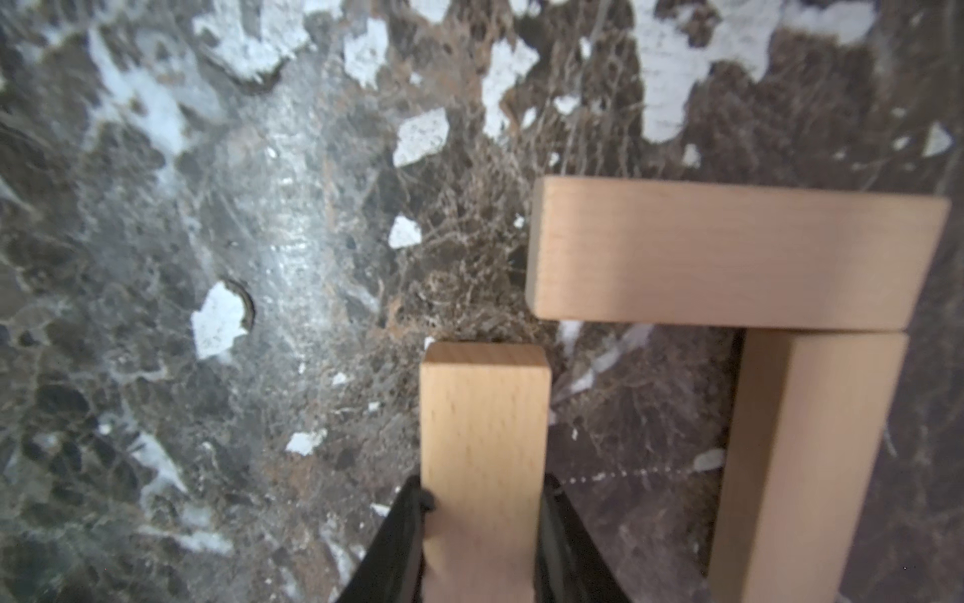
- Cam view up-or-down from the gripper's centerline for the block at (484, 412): up
